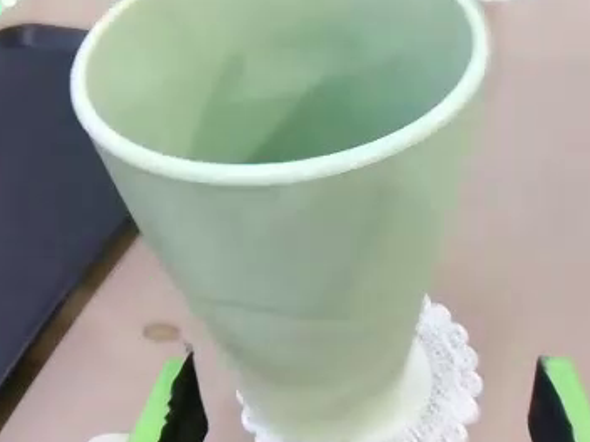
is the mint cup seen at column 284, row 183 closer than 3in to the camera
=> No.
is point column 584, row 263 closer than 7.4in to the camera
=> No.
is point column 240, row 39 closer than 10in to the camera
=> Yes.
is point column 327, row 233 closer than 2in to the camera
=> No.
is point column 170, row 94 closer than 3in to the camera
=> No.
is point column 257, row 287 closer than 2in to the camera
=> No.
